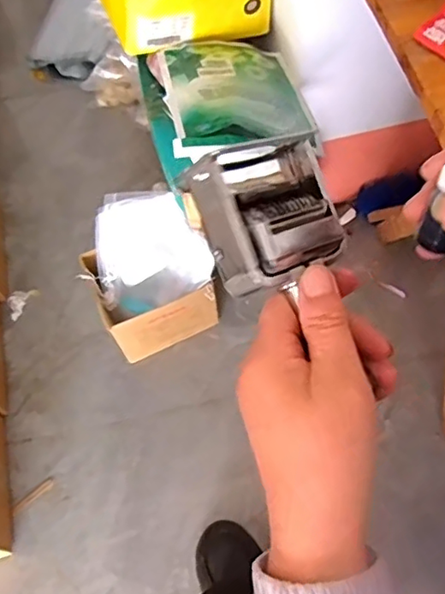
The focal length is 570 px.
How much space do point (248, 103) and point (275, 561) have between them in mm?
616

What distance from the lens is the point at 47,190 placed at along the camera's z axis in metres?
1.15

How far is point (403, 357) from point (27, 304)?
2.137 ft

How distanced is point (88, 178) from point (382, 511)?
82.1 cm

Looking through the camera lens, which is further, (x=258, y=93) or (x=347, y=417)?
(x=258, y=93)

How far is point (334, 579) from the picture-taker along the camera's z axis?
0.23 m

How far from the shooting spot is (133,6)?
0.78m

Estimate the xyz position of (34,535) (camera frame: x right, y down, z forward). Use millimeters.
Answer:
(-274, 349, 828)

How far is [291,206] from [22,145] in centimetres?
108.5

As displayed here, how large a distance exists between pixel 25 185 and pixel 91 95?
0.856ft

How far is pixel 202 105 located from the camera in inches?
28.34

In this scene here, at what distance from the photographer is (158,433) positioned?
0.88 meters

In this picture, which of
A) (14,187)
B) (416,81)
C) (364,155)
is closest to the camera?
(416,81)

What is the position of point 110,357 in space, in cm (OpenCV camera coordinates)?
(-19.0, 10.4, 97.2)

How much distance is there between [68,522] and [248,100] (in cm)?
65.1

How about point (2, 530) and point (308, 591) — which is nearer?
point (308, 591)

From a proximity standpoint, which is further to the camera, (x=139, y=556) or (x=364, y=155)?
(x=364, y=155)

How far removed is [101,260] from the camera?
34.42 inches

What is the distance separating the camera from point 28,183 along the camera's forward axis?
3.815 feet

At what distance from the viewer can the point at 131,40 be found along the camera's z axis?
2.705 ft

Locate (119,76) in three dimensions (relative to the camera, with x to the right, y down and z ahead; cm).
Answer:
(-21.0, -44.8, 118.6)

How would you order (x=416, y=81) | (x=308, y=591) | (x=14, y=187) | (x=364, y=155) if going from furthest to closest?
(x=14, y=187) → (x=364, y=155) → (x=416, y=81) → (x=308, y=591)

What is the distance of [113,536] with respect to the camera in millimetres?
824
